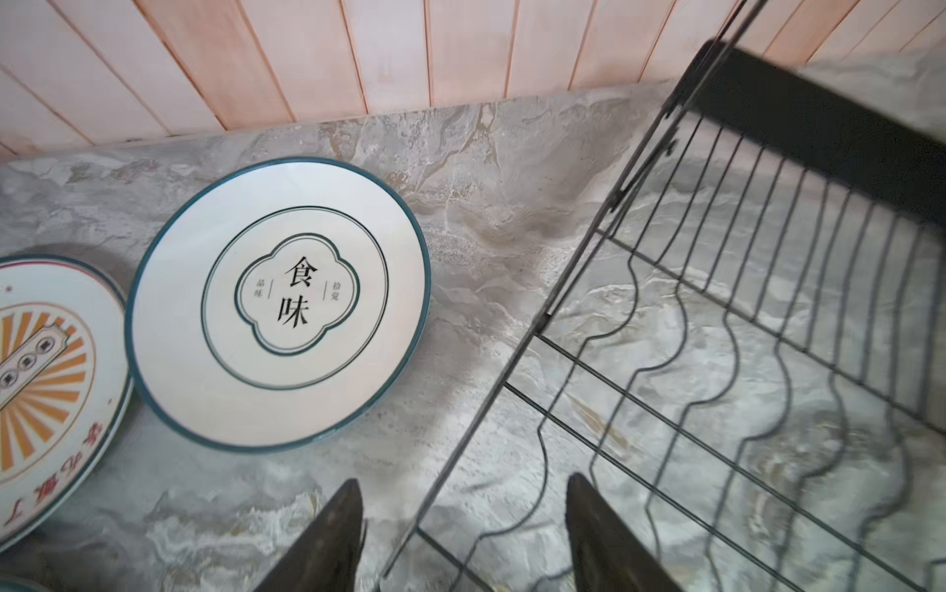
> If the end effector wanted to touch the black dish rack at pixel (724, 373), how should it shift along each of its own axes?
Right: 190 millimeters; down: 59 millimeters; forward: 129 millimeters.
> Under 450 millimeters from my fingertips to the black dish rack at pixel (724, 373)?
Yes.
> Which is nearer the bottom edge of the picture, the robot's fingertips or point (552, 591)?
Point (552, 591).
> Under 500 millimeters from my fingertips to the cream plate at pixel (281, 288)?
Yes.
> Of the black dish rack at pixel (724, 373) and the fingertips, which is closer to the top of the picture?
The black dish rack at pixel (724, 373).
